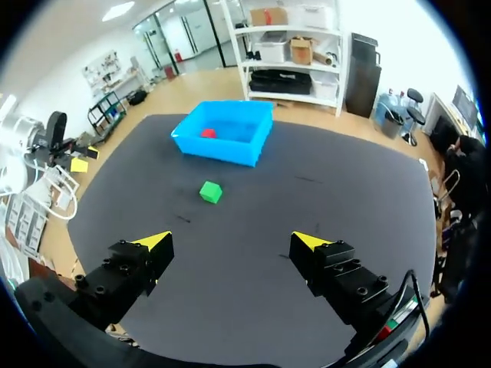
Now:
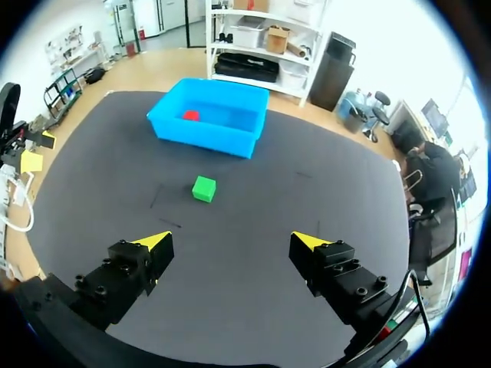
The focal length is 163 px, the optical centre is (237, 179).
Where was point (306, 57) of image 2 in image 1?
[333, 64]
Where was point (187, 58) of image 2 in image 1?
[225, 78]
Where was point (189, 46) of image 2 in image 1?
[225, 66]
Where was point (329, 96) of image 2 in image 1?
[363, 101]
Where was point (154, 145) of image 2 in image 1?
[177, 158]
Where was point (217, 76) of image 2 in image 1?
[253, 93]
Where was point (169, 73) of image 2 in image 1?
[208, 94]
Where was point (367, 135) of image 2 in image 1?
[406, 139]
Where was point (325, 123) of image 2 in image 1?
[360, 131]
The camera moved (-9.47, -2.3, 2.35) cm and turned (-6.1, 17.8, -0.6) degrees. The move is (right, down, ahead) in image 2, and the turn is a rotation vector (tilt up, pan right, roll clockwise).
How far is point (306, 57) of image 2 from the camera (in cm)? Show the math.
In image 1: (333, 64)
Lens distortion: too large to triangulate
Depth by eye ≈ 119.3 cm
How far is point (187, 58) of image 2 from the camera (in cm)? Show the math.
In image 1: (225, 78)
Lens distortion: too large to triangulate
Depth by eye ≈ 216.6 cm
